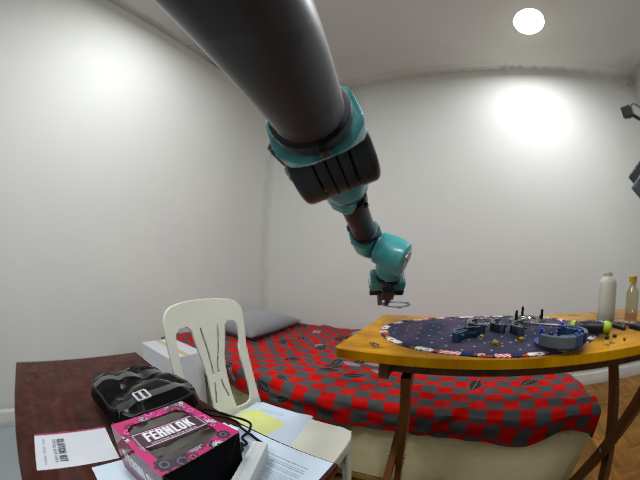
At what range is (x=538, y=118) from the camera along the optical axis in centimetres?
140.4

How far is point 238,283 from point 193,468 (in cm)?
194.5

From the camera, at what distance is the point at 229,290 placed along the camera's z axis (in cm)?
200.4

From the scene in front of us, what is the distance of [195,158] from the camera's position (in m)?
1.71

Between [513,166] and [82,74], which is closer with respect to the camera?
[82,74]

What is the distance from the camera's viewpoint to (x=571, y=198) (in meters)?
1.28

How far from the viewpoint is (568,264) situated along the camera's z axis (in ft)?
4.15

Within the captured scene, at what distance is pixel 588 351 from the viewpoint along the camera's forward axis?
10.40 inches

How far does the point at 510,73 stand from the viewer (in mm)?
1501

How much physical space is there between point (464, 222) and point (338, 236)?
0.96 meters

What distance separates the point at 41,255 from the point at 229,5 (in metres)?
1.50

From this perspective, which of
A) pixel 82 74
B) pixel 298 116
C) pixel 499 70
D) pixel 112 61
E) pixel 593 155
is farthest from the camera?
pixel 499 70

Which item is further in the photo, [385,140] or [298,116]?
[385,140]

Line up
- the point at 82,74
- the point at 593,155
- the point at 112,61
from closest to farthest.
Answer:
the point at 82,74 → the point at 112,61 → the point at 593,155

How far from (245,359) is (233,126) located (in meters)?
1.88

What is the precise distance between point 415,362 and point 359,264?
1.59 meters

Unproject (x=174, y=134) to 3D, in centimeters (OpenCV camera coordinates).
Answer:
(-98.7, -71.6, 153.3)

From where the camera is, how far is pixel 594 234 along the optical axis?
3.833 ft

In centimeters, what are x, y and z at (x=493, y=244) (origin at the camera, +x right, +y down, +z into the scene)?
(117.6, 3.1, 155.1)

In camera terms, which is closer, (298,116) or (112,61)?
(298,116)

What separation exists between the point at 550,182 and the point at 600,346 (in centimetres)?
168.0

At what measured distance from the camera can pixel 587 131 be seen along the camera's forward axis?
1.19 m

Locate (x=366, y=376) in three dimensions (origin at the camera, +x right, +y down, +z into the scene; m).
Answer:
(0.194, 0.569, 1.004)
